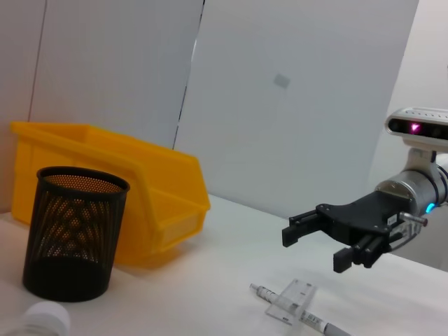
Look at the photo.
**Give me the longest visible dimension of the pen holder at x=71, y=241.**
12.9 cm

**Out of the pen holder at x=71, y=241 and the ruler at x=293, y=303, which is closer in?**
the pen holder

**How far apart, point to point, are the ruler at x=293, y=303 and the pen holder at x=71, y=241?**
24.0 cm

